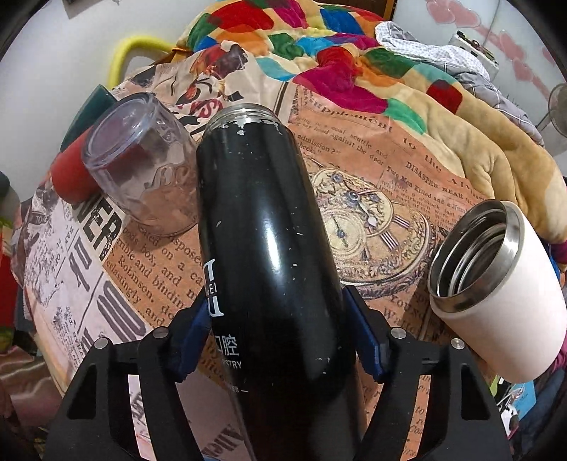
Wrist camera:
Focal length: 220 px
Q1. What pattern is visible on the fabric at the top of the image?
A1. The fabric bears a pattern of irregular, multicoloured patches.

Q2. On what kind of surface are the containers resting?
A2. A surface with a vintage-style print

Q3. What's the camera's distance to the spot at (325, 328)? A rough figure will do. Tell me briefly.
A3. It's about 3 inches away.

Q4. In terms of distance from the camera, does the spot at (283, 373) exceed the spot at (236, 143)? Answer yes or no.
A4. no

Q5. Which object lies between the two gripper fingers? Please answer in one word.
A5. Flask

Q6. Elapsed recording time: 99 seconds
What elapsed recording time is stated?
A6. The stated elapsed recording time is 99 seconds.

Q7. Work out how far the spot at (325, 297) is from the camera's viewpoint. A rough figure will do. Tell me briefly.
A7. I'd estimate 3 inches.

Q8. What's the z-distance of the black flask located at (269, 248) from the camera? A rough figure will do. Tell me briefly.
A8. It's roughly 3 inches from the lens.

